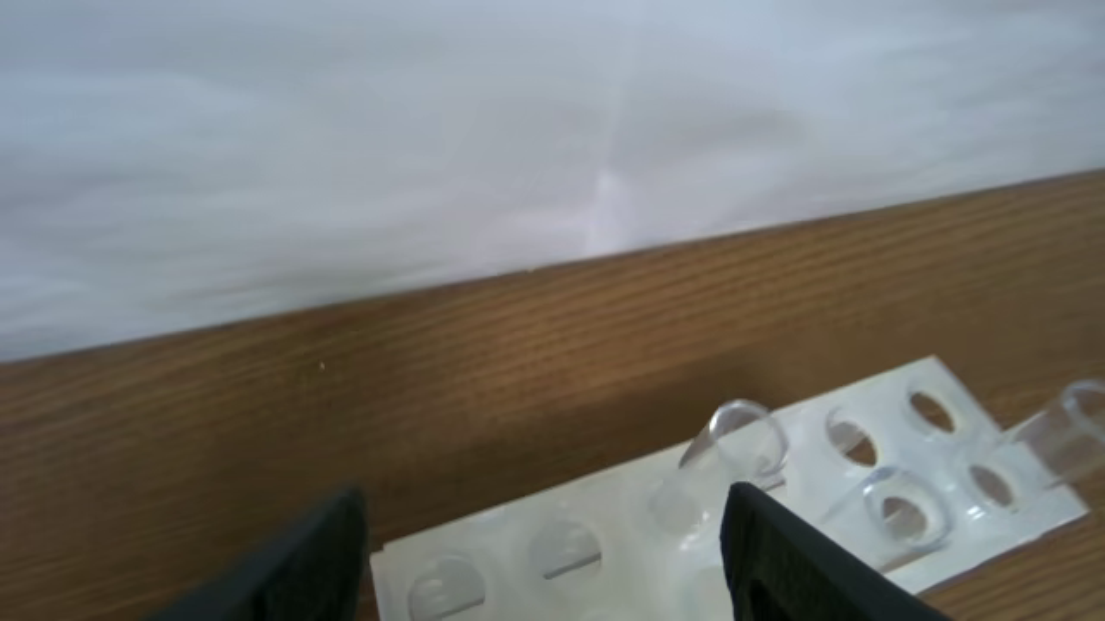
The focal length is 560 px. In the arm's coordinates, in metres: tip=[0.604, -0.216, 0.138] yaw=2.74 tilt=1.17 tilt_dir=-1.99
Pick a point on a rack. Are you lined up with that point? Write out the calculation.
Rack: pixel (503, 552)
Where the gripper would land, going straight down: (534, 584)
Error right in the picture ≈ -0.007 m
Error up in the picture ≈ 0.007 m
Picture right, in the arm's axes = (cos(yaw), sin(yaw)) = (cos(2.74), sin(2.74)) = (-0.920, 0.391)
Picture up, in the arm's axes = (-sin(yaw), cos(yaw)) = (-0.391, -0.920)
Move = error right × picture right + error up × picture up = -0.007 × (-0.920, 0.391) + 0.007 × (-0.391, -0.920) = (0.004, -0.009) m
Goal = tip + move = (0.604, -0.216) + (0.004, -0.009) = (0.608, -0.225) m
Length of the move = √(0.004² + (-0.009)²) = 0.010 m
Lined up (within 0.02 m)? 0.010 < 0.02, so yes
